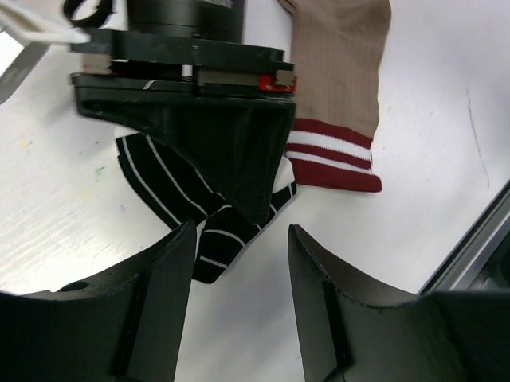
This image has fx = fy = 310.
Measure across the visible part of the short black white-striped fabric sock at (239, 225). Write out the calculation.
True size ≈ 3.1 cm
Endpoints: (221, 209), (253, 239)
Apparent size = √((253 − 221)² + (239 − 209)²) = 44 px
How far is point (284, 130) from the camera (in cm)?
16.8
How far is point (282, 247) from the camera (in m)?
0.223
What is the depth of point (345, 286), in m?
0.075
